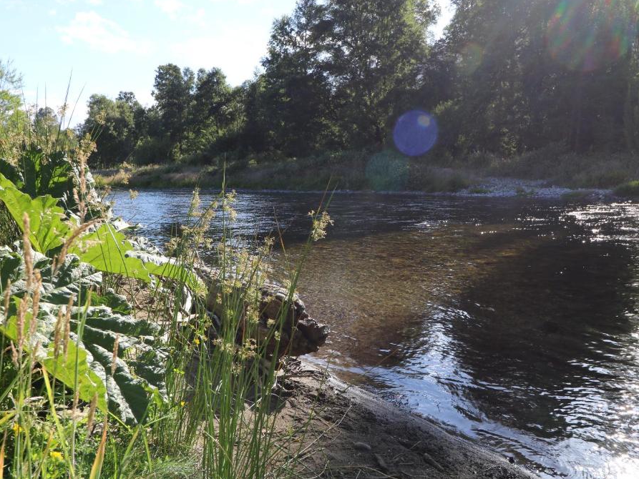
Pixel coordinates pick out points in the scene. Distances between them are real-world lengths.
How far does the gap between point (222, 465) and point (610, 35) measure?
30.0 m

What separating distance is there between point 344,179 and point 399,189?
3.36 meters

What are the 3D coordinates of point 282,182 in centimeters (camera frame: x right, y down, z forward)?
(-207, -317, 2947)

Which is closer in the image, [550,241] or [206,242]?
[206,242]

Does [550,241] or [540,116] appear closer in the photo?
[550,241]

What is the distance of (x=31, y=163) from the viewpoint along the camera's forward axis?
2.79 metres

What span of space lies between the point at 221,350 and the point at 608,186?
21627 mm

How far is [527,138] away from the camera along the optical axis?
1180 inches

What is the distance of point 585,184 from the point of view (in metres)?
20.7

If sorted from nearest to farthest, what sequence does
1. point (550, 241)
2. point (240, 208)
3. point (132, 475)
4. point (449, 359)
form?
point (132, 475) < point (449, 359) < point (550, 241) < point (240, 208)

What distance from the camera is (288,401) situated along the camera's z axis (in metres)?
3.10

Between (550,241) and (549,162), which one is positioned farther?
(549,162)

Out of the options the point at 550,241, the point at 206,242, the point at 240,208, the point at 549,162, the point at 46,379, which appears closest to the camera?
the point at 46,379

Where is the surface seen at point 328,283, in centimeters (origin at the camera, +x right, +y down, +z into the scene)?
(11, 57, 686)

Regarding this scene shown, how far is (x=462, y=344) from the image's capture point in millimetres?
4677

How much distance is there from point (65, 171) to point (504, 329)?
4.06 m

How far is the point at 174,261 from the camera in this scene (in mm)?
2377

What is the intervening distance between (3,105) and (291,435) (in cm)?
682

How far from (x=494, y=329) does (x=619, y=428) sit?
77.0 inches

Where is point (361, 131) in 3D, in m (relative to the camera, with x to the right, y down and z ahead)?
(2.88, -7.34, 35.89)

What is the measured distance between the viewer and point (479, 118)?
97.1 ft

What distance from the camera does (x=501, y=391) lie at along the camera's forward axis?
12.2 feet

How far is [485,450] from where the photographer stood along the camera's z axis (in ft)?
9.50
